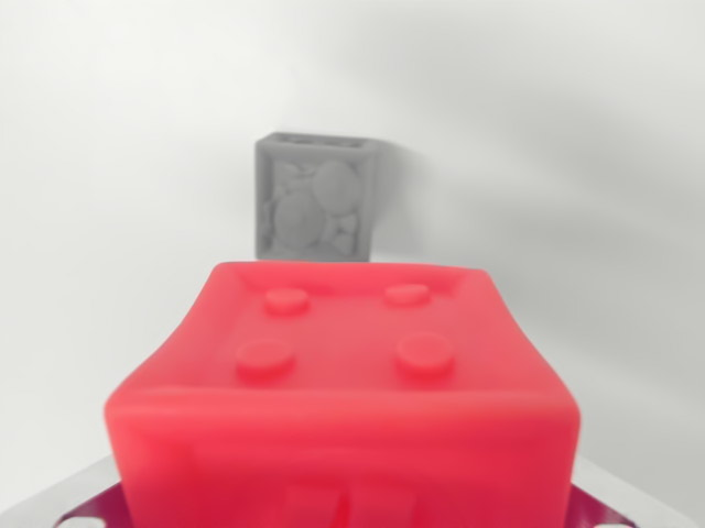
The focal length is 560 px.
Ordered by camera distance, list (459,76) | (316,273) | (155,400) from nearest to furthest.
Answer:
1. (155,400)
2. (316,273)
3. (459,76)

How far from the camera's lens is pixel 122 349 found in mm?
328

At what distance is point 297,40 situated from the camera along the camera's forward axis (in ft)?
0.92

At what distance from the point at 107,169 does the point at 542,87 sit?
232mm

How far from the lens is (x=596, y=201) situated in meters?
0.30

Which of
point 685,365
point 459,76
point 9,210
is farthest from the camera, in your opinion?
point 685,365

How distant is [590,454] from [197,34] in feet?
1.08

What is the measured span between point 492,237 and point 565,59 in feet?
0.32

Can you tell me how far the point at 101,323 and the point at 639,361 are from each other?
0.31 m

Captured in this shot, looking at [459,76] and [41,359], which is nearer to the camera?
[459,76]

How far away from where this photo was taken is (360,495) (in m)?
0.07

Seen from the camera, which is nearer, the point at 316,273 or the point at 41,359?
the point at 316,273

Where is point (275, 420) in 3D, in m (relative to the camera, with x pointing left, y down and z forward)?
(0.010, 0.018, 0.065)

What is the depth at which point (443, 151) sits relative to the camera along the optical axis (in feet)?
0.97

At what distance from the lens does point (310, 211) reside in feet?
0.84

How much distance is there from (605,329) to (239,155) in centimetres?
22.8

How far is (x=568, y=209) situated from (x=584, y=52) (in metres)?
0.08

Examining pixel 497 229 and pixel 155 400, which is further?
pixel 497 229

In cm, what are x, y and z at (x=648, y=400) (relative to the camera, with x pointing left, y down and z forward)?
(-17.1, 8.1, 33.6)

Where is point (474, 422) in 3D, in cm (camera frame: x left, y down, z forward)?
(-1.3, 1.8, 6.6)

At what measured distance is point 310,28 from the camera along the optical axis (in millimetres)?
279

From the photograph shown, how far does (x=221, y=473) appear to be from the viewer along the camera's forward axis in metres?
0.07

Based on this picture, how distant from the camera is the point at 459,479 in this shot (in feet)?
0.23
